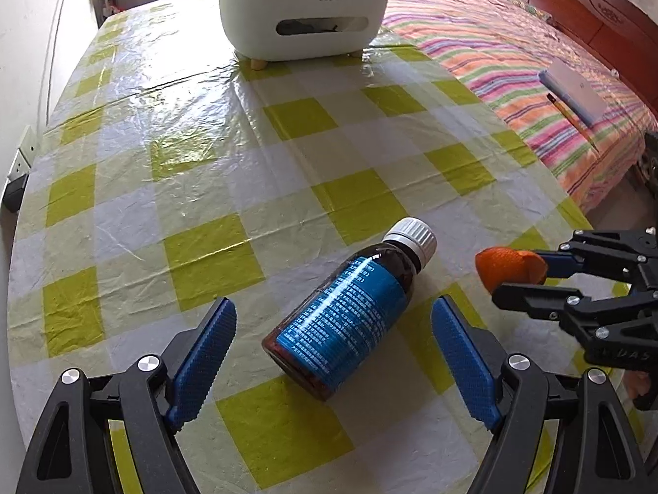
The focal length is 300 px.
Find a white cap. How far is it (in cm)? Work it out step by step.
Pixel: (413, 237)
Opposite edges: (395, 224), (434, 253)
Apparent span = sqrt((434 - 395)**2 + (253 - 224)**2) = 49 px
Real span ~ 2.9 cm
Distance from the camera = focal length * real span / apparent span = 300 * 2.9 / 49 = 17.8 cm
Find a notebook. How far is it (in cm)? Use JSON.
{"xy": [573, 92], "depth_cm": 40.7}
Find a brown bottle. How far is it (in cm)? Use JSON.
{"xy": [348, 321], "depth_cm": 12.8}
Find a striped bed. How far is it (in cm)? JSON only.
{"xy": [517, 65], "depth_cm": 45.7}
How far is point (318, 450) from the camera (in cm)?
12.6
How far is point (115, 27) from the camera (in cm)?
40.8
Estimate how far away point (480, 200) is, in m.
0.239
